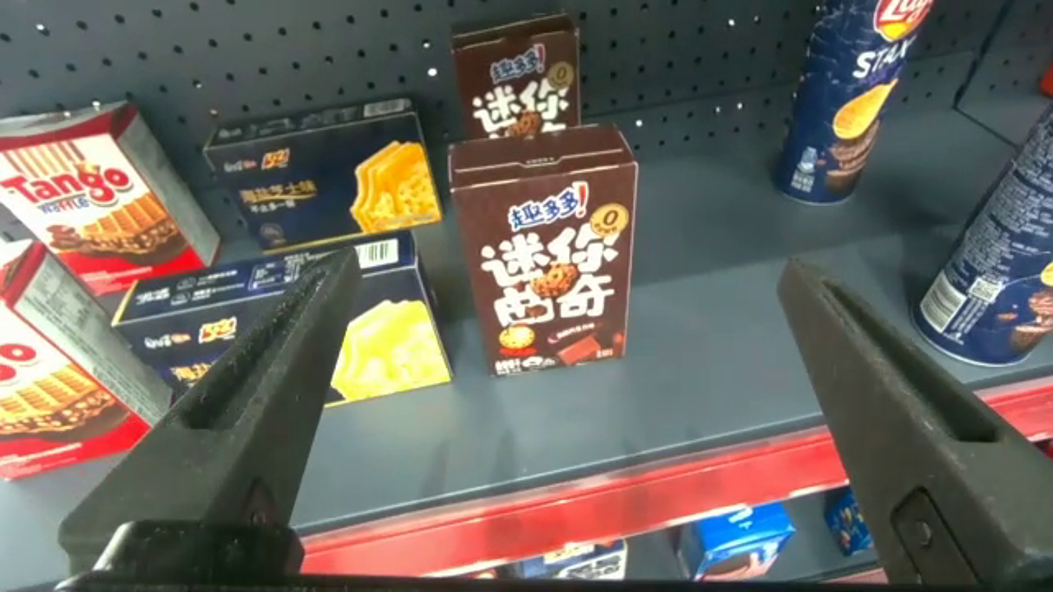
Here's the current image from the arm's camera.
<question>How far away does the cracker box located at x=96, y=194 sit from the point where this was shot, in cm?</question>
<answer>39.3 cm</answer>
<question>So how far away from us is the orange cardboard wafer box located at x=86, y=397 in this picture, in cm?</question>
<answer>31.1 cm</answer>
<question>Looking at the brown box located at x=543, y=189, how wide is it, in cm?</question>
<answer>9.0 cm</answer>
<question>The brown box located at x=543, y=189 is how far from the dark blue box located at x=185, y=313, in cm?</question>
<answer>19.7 cm</answer>
